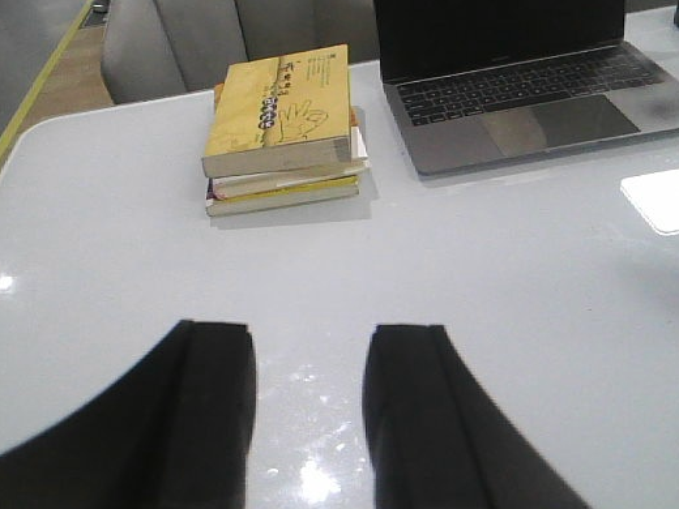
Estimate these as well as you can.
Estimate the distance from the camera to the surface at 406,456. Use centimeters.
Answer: 8.1 cm
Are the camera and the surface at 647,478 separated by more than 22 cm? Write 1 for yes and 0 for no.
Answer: 1
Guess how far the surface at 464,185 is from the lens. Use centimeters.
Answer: 62.5 cm
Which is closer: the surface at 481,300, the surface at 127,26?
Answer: the surface at 481,300
